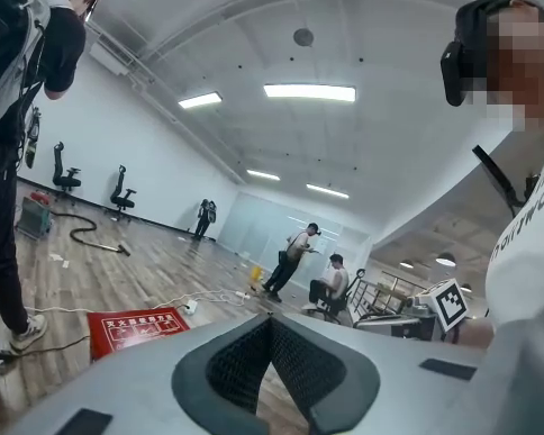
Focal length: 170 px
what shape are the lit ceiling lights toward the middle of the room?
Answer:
they're long, flat rectangles.
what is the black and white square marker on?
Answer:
a white cube-like block
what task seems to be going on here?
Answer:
it's not clear, but people seem to be setting up or testing a hand-held gripper in a big open room.
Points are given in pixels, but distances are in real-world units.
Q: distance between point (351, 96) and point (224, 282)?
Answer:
10.6 ft
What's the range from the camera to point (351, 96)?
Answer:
5.5 ft
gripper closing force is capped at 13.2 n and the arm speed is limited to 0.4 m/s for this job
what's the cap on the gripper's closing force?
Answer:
the closing force is capped at 13.2 n.
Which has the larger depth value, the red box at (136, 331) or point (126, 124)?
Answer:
point (126, 124)
